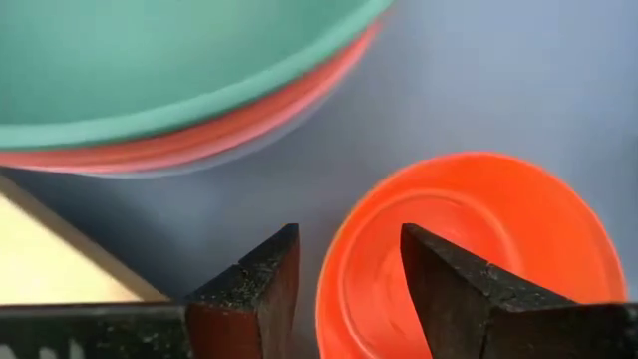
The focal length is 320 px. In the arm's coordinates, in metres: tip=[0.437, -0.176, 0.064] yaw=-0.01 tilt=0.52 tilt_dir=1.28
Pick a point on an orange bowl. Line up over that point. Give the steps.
Orange bowl: pixel (478, 239)
Going straight down, the gripper lands at: (324, 237)
Gap right in the picture ≈ 0.059 m
Gap up in the picture ≈ -0.001 m
Picture right, in the arm's axes = (cos(yaw), sin(yaw)) = (cos(-0.01), sin(-0.01)) = (1.000, -0.010)
Picture up, in the arm's axes = (-sin(yaw), cos(yaw)) = (0.010, 1.000)
Move = gap right × picture right + gap up × picture up = 0.059 × (1.000, -0.010) + (-0.001) × (0.010, 1.000) = (0.059, -0.002) m
Goal = tip + move = (0.437, -0.176) + (0.059, -0.002) = (0.496, -0.178) m
Length of the move = √(0.059² + (-0.002)²) = 0.059 m
Lined up before the move (within 0.02 m)? 0.059 ≥ 0.02, so no
